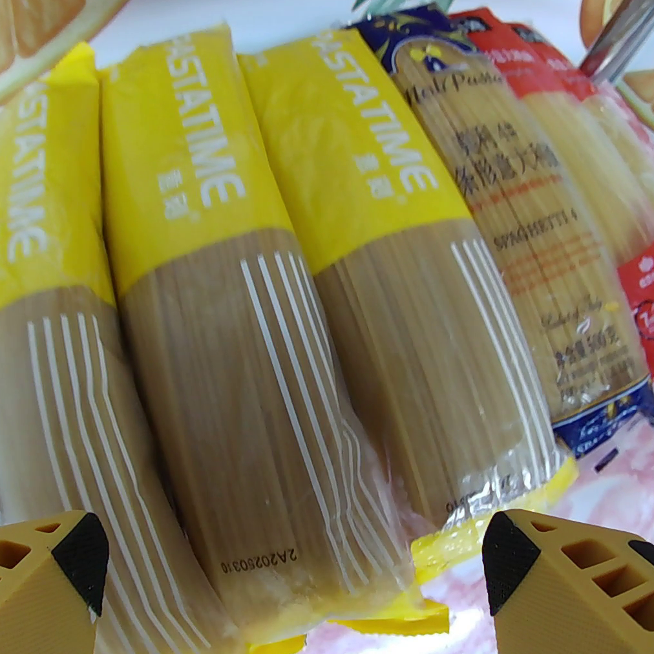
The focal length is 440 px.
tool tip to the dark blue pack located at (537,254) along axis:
9.6 centimetres
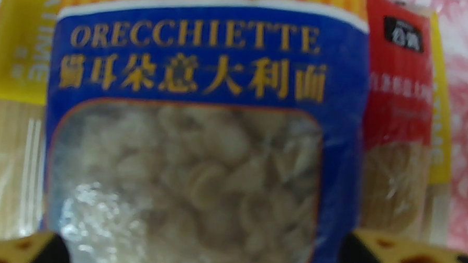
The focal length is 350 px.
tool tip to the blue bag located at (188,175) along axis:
5.1 centimetres
